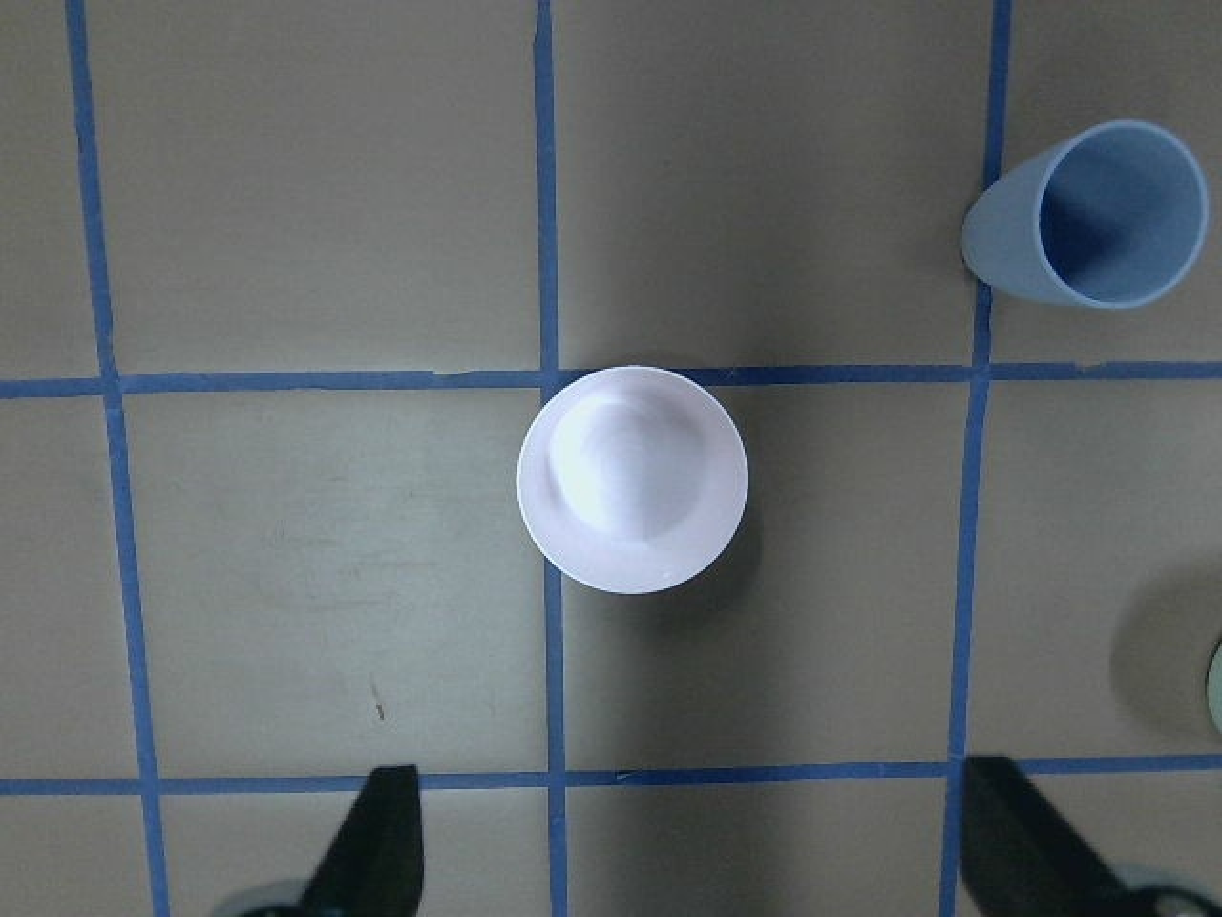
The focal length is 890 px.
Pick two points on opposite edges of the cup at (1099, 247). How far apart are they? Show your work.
Physical span ≈ 7.8 cm
Edges: (1050, 148), (1129, 307)
Apparent span = √((1129 − 1050)² + (307 − 148)²) = 178 px
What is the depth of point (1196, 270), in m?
0.492
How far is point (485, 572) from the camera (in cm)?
51.4
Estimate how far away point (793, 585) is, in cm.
52.1
